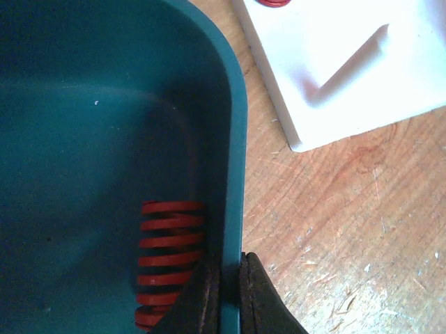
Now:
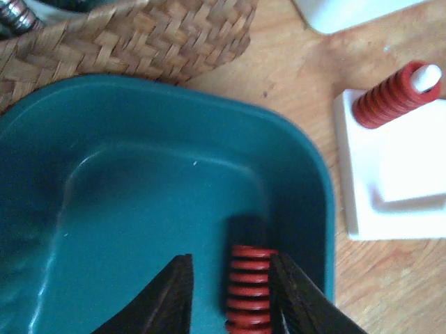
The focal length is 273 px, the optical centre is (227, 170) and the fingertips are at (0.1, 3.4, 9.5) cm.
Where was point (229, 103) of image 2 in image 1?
out of view
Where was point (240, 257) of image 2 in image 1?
[147, 216]
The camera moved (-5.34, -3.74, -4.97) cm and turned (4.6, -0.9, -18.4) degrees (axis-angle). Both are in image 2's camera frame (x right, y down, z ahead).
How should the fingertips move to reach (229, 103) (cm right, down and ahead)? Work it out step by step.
Same point in image 1: out of view, so can't triangulate
Estimated depth ≈ 14.0 cm
Right of the camera = (x − centre x) × depth / focal length = (229 − 227) × 14.0 / 273 = 0.1 cm
Down from the camera = (y − centre y) × depth / focal length = (103 − 170) × 14.0 / 273 = -3.4 cm
From the fingertips = (right, down, depth) − fingertips = (0.1, -3.4, 14.0) − (0.1, 3.4, 9.5) = (0.0, -6.8, 4.5) cm
Is that point where the fingertips would close? no
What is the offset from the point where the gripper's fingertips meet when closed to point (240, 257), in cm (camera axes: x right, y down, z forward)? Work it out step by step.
Same point in image 1: (147, 216)
Lens distortion: small
With the camera's turn undone = (147, 216) rotated by (-4.6, 0.9, 18.4) degrees = (137, 211)
Shift in x = 137 − 240 = -103 px
Pixels from centre = 137 − 227 = -90 px
Depth = (focal length × move right − pixels from centre × move ahead) / shift = (273 × (-5.34) − (-90) × (-4.97)) / (-103) = (-1457.82 − 447.3) / (-103) = -1905.12 / (-103) = 18.5 cm
Right of the camera = (x − centre x) × depth / focal length = (240 − 227) × 18.5 / 273 = 0.9 cm
Down from the camera = (y − centre y) × depth / focal length = (257 − 170) × 18.5 / 273 = 5.9 cm
From the fingertips = (right, down, depth) − fingertips = (0.9, 5.9, 18.5) − (0.1, 3.4, 9.5) = (0.8, 2.5, 9.0) cm
Is that point where the fingertips would close? no
